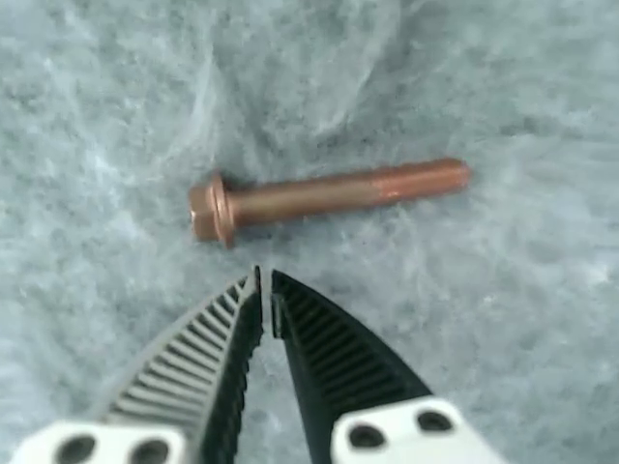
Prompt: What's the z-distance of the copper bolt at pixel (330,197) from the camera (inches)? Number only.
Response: 4.8

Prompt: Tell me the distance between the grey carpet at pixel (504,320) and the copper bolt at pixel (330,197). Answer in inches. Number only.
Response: 2.8

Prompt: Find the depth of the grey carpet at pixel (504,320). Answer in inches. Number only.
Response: 5.6

